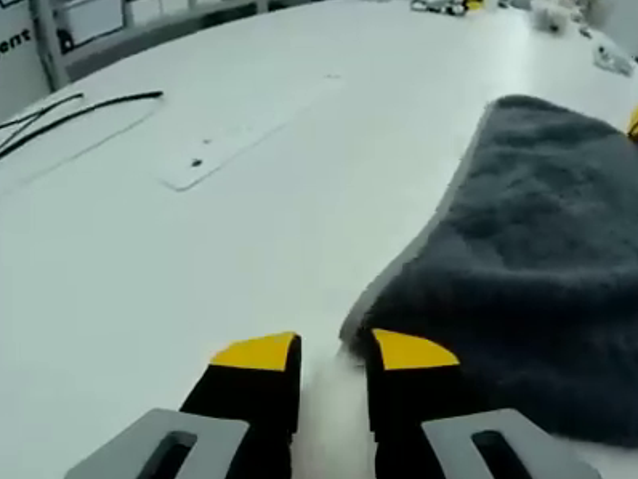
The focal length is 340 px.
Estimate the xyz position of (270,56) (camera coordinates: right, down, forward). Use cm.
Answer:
(-8.4, -29.8, 49.8)

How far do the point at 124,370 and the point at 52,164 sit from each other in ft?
0.975

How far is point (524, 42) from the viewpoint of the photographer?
604mm

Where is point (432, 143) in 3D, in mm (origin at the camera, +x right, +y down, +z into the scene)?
(100, -83, 279)

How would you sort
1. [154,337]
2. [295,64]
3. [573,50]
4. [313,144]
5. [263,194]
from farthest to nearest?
[573,50] > [295,64] > [313,144] > [263,194] > [154,337]

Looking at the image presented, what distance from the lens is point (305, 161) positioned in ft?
0.880

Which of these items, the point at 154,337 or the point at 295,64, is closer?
the point at 154,337

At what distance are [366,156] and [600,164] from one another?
0.221 meters

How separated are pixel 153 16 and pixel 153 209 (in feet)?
7.314

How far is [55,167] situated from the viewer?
0.292 m

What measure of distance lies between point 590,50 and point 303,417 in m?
1.125

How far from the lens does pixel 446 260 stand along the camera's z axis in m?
0.165

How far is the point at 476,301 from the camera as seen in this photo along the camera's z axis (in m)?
0.143

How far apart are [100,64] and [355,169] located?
2402 millimetres

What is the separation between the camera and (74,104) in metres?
0.437

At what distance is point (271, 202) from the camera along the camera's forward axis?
23.3 cm

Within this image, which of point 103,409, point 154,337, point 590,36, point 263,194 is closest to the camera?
point 103,409

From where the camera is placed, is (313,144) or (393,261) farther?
(313,144)

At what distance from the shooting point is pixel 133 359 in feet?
0.493

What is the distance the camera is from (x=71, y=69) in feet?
5.141

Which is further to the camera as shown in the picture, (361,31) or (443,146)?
(361,31)

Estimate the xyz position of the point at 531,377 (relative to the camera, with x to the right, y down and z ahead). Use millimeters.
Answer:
(92, 66, 122)

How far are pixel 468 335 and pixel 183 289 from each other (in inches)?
5.92
